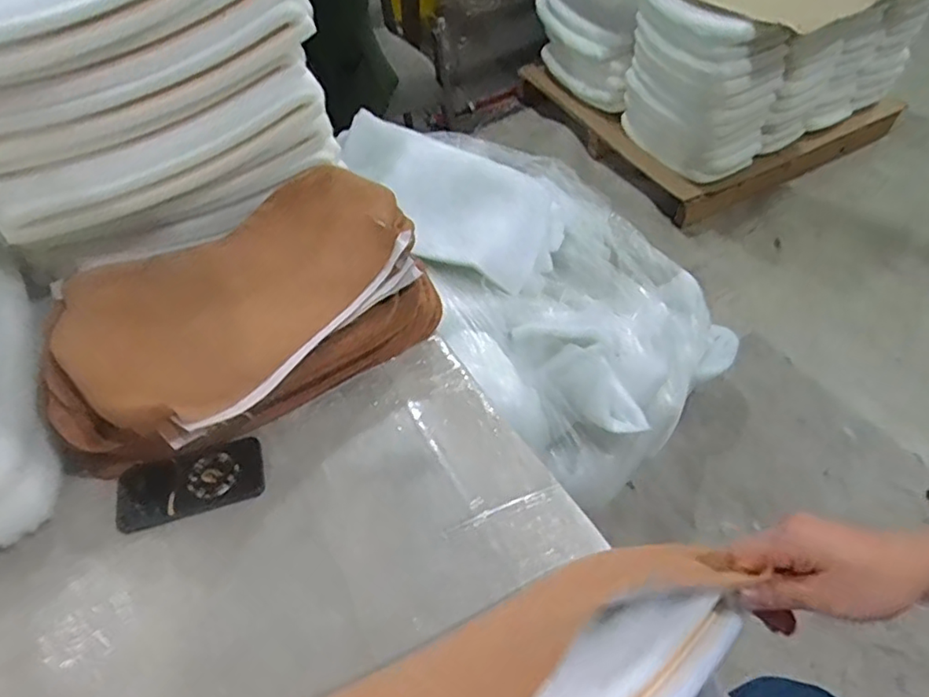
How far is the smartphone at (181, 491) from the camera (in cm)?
73.6
